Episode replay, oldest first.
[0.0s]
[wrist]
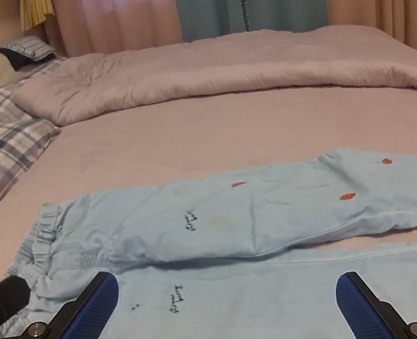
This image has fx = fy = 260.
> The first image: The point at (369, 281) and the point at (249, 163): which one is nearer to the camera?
The point at (369, 281)
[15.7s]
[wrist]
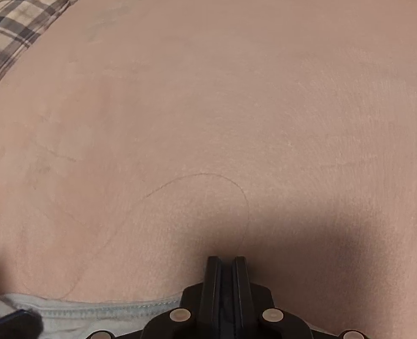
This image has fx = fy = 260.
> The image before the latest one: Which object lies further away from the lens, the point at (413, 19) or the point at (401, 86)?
The point at (413, 19)
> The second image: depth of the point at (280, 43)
17.2cm
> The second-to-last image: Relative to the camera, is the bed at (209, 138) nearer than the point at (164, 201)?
No
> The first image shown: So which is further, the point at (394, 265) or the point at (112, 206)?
The point at (112, 206)
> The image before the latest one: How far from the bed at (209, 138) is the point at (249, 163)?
12.2cm
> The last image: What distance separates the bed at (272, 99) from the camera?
14.3cm
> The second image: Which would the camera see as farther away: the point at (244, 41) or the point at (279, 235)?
The point at (244, 41)
